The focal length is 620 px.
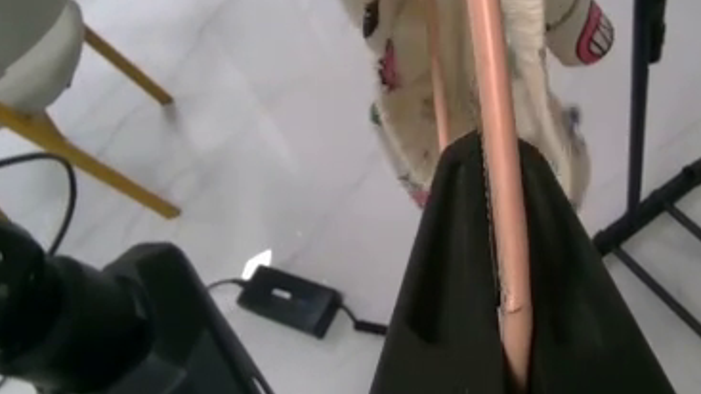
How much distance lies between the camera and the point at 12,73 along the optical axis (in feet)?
4.00

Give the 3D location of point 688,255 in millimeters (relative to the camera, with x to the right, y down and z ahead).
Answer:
(644, 113, 1108)

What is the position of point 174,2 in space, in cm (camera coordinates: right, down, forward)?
(-57.2, -64.2, 210.7)

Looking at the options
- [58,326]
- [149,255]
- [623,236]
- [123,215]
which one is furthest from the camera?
[123,215]

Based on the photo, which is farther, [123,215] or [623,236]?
[123,215]

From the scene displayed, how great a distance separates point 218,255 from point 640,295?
0.91 metres

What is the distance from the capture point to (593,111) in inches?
53.42

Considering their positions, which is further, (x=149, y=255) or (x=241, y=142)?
(x=241, y=142)

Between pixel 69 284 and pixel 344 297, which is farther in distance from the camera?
pixel 344 297

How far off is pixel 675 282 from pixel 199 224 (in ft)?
3.47

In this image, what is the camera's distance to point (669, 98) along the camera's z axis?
1.31m

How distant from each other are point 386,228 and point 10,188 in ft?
3.68

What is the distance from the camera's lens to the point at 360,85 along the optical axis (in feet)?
5.39

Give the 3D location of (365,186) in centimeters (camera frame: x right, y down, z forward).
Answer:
(4.0, -2.5, 144.7)

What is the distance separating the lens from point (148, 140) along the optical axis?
1763mm

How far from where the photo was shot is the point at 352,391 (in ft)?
3.91

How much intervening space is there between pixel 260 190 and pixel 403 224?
0.39 metres

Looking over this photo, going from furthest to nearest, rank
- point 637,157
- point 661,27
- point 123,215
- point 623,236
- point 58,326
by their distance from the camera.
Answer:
point 123,215 → point 623,236 → point 637,157 → point 661,27 → point 58,326

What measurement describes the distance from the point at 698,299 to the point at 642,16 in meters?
0.58

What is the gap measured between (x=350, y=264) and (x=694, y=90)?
0.86m

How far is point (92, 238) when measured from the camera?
5.335ft

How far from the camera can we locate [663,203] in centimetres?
115.6

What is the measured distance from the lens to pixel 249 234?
4.833 feet
